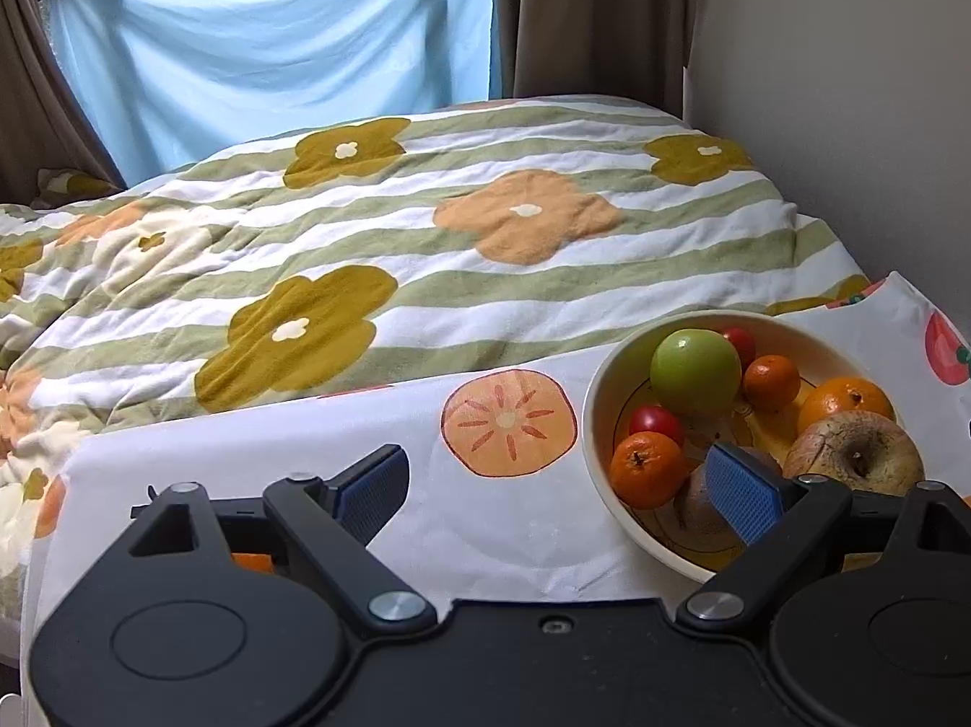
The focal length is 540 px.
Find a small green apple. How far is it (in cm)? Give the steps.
Pixel: (696, 374)
Edges: (650, 372), (741, 372)
Size in pixels = 741 - 650 = 91 px
Actual size: about 5.4 cm
Depth = focal length * actual size / size in pixels = 540 * 5.4 / 91 = 32.0 cm
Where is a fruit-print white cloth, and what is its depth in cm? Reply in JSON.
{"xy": [536, 536], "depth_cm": 27.0}
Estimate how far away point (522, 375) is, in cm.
36.0
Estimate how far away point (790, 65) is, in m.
0.98
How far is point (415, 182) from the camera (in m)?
0.93
